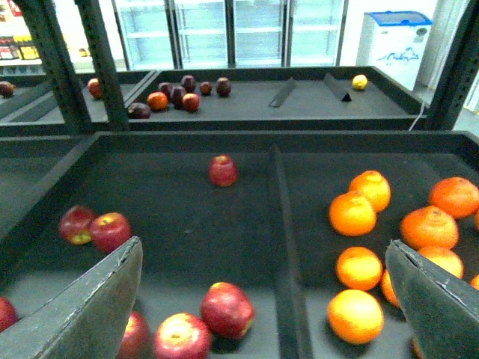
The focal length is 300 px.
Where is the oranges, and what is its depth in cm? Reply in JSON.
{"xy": [352, 213], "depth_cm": 60.5}
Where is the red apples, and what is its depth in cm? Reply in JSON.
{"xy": [225, 308], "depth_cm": 43.8}
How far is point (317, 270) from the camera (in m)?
0.564
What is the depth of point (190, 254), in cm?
61.7
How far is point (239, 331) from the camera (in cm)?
43.5
